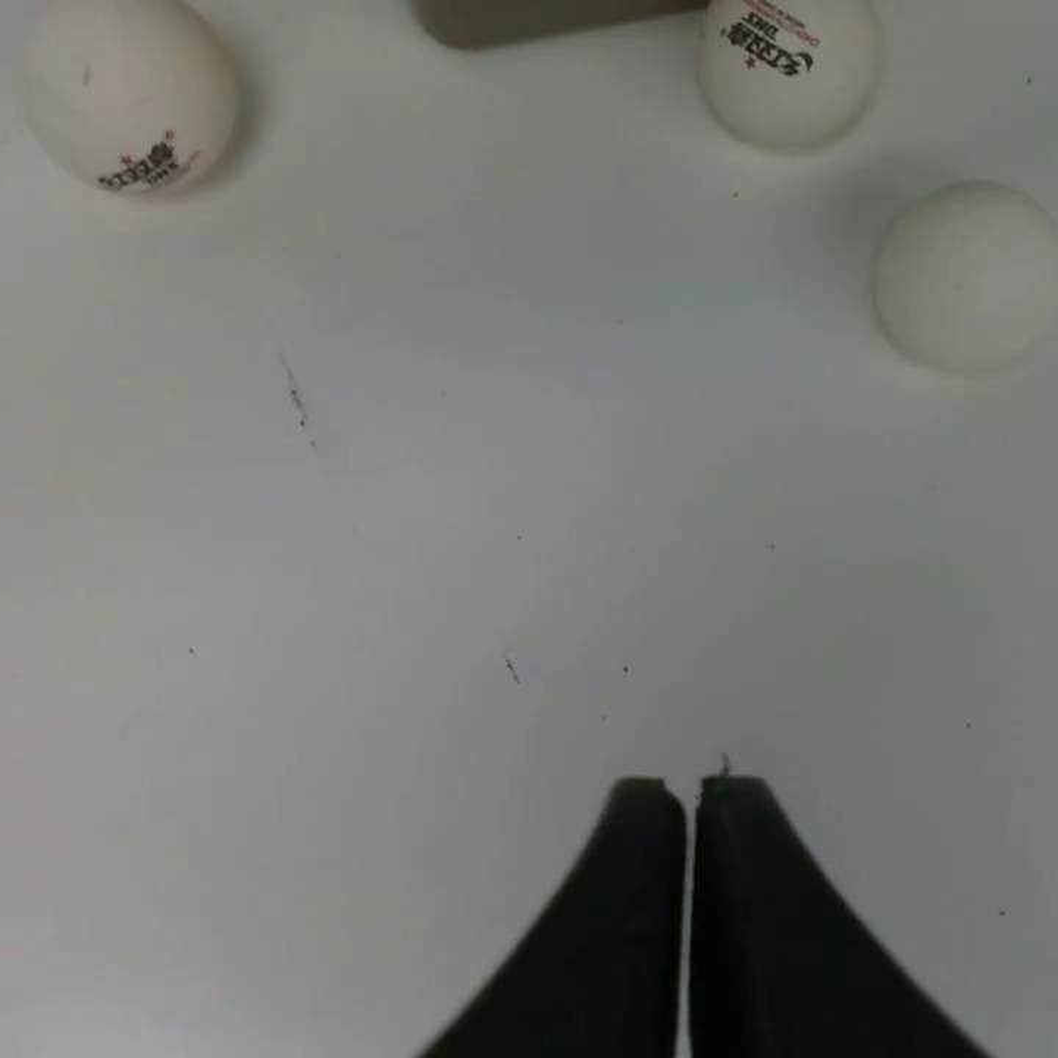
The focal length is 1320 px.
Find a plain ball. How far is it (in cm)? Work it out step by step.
Pixel: (967, 276)
Endpoints: (936, 368), (1003, 186)
Apparent size = √((1003 - 936)² + (368 - 186)²) = 194 px
Real size ≈ 4.0 cm
Distance from the camera = focal length × real size / apparent size = 1320 × 4.0 / 194 = 27.2 cm
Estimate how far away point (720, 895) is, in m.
0.095
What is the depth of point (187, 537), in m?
0.261
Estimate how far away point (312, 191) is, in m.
0.287
